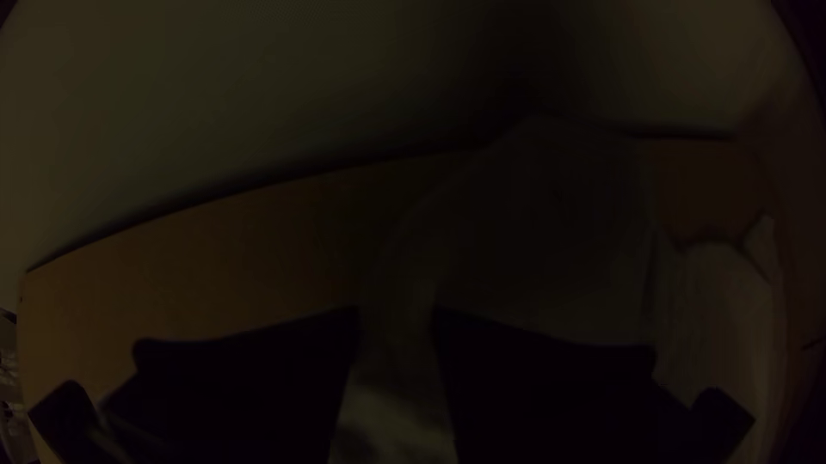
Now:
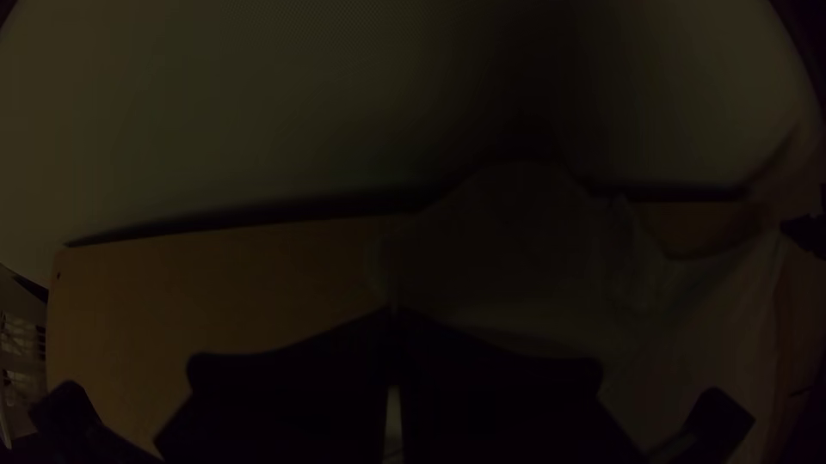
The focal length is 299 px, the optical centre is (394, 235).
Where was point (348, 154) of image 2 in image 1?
[180, 143]
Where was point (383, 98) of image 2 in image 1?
[179, 81]
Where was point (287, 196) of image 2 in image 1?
[155, 195]
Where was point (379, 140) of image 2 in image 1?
[199, 122]
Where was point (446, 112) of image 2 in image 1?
[246, 73]
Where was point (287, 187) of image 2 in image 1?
[151, 187]
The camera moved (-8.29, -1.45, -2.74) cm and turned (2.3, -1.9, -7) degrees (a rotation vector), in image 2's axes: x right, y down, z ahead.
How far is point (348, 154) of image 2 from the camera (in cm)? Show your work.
Same point in image 1: (180, 143)
Lens distortion: too large to triangulate
Depth by eye ≈ 16.3 cm
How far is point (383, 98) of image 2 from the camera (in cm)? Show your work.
Same point in image 1: (179, 81)
Lens distortion: too large to triangulate
Depth by eye ≈ 13.1 cm
